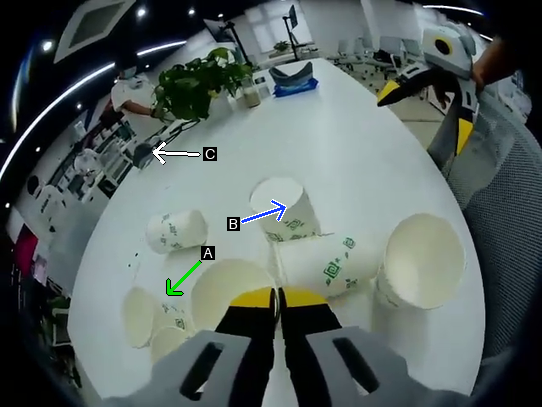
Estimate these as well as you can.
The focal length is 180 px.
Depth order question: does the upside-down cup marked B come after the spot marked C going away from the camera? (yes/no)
no
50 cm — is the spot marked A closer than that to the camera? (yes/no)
yes
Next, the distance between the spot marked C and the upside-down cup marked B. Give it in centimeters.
About 91.5 cm.
